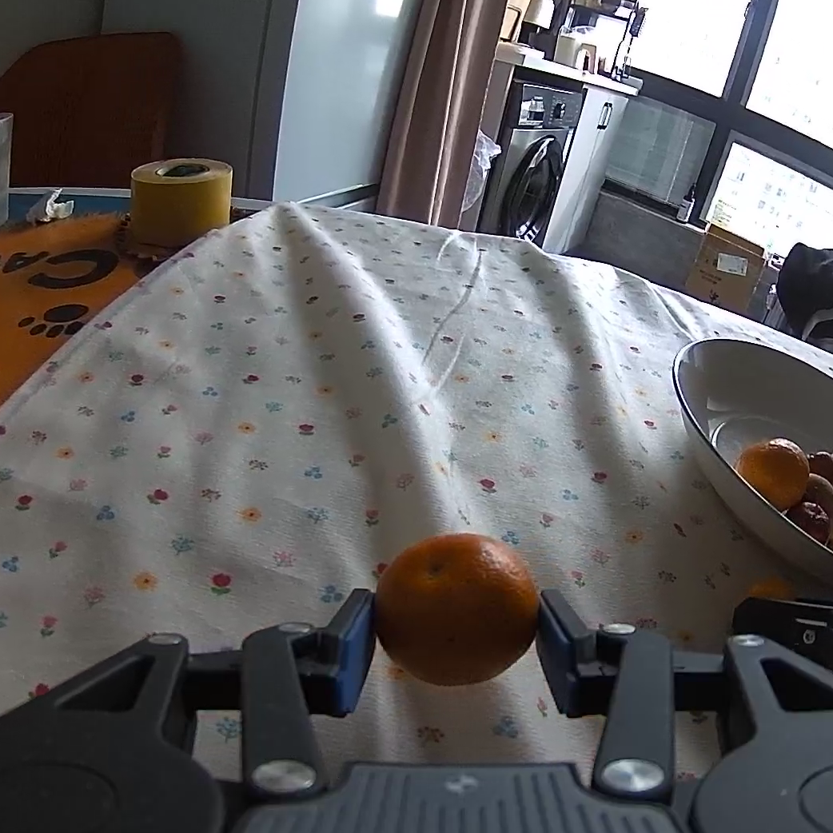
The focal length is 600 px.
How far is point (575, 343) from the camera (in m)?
0.359
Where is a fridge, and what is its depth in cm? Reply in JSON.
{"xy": [290, 22], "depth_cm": 67.6}
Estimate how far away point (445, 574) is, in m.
0.127
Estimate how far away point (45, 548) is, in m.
0.171
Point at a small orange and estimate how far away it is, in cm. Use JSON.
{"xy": [775, 466], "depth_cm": 24.9}
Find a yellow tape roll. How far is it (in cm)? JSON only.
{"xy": [179, 196], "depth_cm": 35.9}
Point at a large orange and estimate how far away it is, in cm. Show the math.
Location: (455, 596)
Edges: (375, 609), (537, 609)
Apparent span = 537 − 375 = 162 px
True span ≈ 3.6 cm
Depth = focal length × true span ÷ apparent span = 600 × 3.6 ÷ 162 = 13.3 cm
